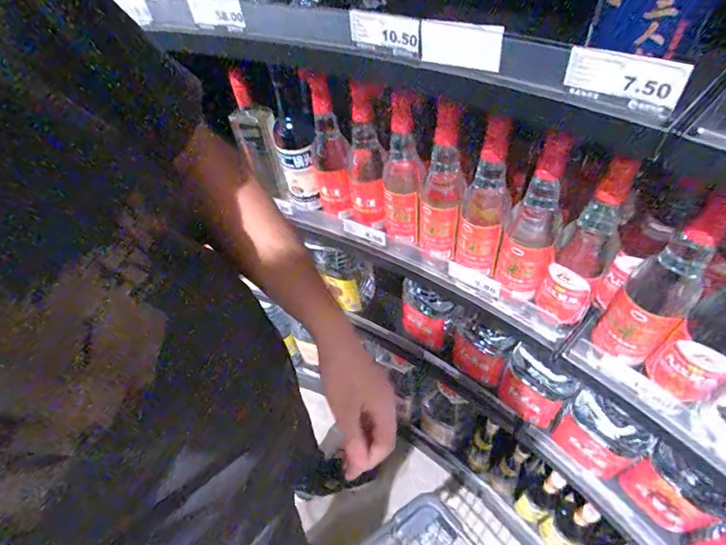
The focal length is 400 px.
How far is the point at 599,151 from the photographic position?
0.409 m

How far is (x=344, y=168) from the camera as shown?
2.257 ft

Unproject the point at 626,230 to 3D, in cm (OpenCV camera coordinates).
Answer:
(29.9, -4.7, 45.8)

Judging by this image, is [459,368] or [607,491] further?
[459,368]

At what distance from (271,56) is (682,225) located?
0.568 meters

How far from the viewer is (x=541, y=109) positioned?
1.323ft

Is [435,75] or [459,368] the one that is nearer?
[435,75]

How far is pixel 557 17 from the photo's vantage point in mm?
347

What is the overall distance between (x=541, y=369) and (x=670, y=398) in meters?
0.185

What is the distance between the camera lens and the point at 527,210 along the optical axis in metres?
0.561

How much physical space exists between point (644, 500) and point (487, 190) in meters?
0.573

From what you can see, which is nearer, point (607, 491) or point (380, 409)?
point (380, 409)

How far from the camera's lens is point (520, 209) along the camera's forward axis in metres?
0.569

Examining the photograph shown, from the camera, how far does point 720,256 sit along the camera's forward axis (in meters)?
0.399

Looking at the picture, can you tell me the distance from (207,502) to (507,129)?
21.23 inches

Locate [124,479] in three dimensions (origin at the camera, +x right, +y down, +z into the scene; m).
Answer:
(-0.239, 0.207, 0.405)

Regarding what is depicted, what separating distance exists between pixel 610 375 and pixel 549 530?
1.935ft

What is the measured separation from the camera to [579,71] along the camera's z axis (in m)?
0.359

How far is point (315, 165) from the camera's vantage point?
70.2 cm

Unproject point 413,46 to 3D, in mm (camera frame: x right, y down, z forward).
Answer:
(56, -250, 447)

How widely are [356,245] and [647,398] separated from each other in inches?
19.93

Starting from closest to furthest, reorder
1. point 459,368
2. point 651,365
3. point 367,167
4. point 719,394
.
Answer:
point 719,394
point 651,365
point 367,167
point 459,368

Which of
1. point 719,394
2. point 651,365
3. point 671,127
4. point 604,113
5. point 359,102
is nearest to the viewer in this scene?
point 671,127
